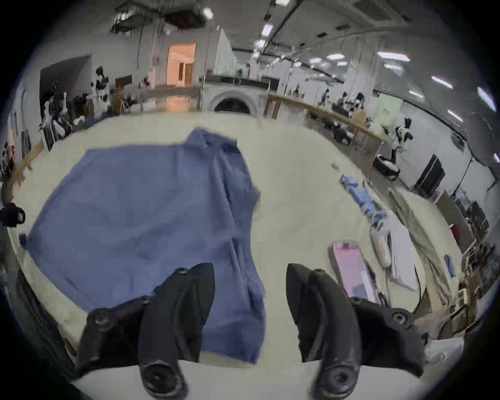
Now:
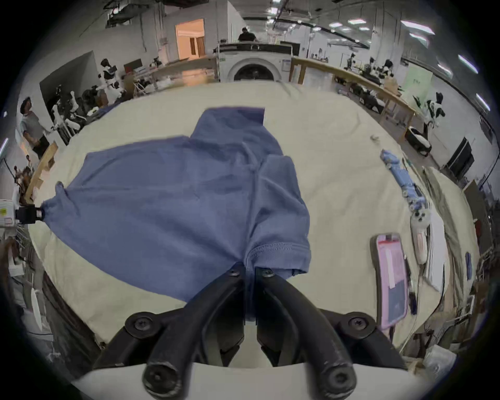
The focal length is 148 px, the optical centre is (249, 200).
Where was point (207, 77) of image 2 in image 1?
[189, 105]
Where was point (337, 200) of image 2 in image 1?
[297, 215]
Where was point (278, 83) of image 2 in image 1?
[253, 117]
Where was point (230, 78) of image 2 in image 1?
[210, 109]
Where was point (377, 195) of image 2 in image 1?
[335, 211]
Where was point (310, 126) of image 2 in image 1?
[276, 156]
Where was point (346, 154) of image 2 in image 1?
[307, 179]
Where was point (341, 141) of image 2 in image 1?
[303, 168]
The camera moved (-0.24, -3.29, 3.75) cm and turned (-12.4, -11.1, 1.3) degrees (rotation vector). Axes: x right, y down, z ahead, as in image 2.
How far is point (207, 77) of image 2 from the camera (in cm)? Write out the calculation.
In image 1: (189, 105)
Lens distortion: too large to triangulate
Depth by eye: about 135.8 cm
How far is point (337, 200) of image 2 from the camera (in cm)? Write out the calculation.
In image 1: (297, 215)
Lens distortion: too large to triangulate
Depth by eye: about 22.9 cm
